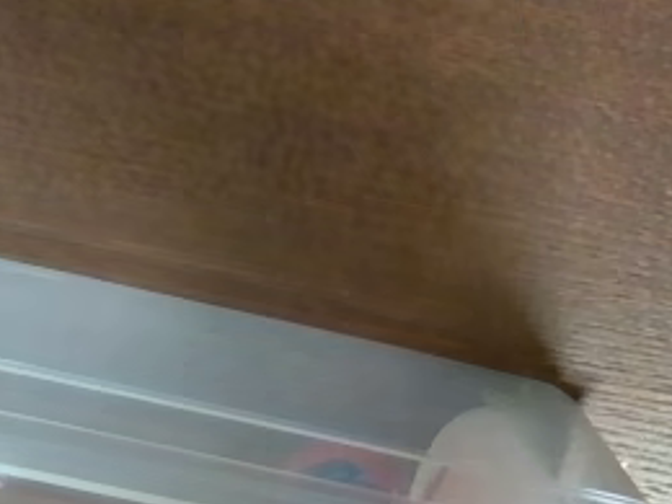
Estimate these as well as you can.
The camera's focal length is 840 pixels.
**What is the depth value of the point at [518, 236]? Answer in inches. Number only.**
8.0

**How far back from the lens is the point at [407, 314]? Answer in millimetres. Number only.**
209

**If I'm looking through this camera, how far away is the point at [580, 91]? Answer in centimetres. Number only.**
19.5

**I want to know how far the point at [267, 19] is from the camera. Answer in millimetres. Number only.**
194

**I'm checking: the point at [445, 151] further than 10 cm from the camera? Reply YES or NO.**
YES

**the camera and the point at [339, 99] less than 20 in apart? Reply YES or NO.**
YES

